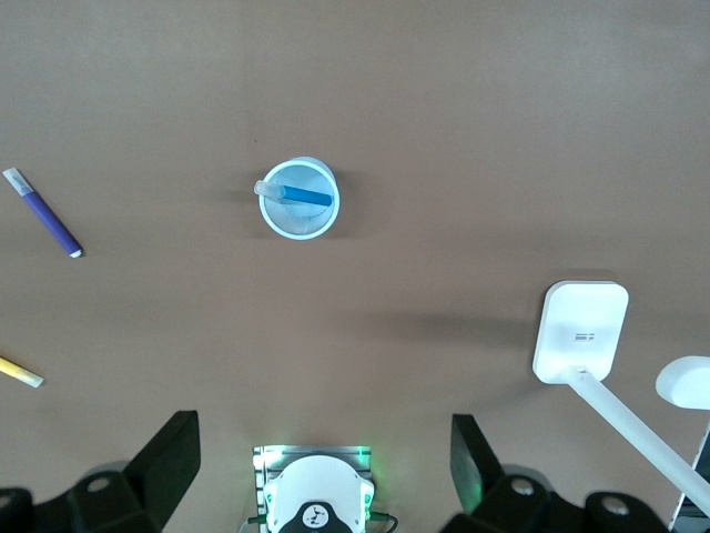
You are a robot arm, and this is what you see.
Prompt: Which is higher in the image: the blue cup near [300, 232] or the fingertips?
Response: The blue cup near [300, 232]

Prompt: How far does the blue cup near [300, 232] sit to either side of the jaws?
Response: Left 5.5 centimeters

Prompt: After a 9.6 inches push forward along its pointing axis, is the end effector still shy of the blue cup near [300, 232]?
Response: Yes

